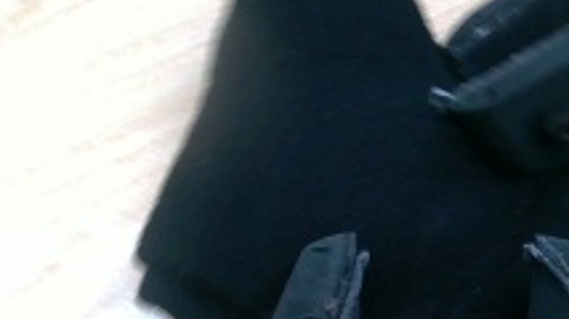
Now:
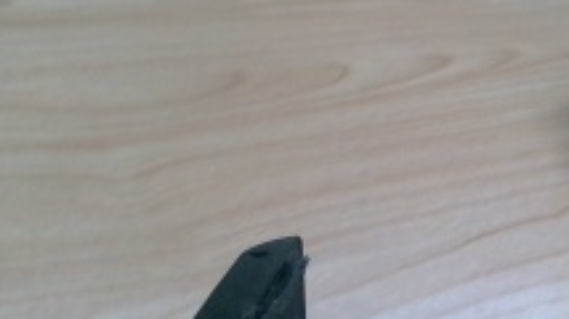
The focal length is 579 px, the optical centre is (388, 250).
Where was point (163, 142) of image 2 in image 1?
out of view
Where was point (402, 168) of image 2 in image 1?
out of view
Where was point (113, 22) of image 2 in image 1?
out of view
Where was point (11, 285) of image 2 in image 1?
out of view
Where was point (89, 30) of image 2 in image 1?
out of view
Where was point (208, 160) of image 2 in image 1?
out of view
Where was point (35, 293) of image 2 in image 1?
out of view
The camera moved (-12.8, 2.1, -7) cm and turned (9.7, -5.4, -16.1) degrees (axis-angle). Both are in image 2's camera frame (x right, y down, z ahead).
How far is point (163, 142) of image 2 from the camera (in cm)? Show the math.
In image 1: out of view, so can't triangulate
Depth by eye ≈ 18.8 cm
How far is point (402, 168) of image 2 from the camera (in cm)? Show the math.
In image 1: out of view, so can't triangulate
Depth by eye ≈ 20.3 cm
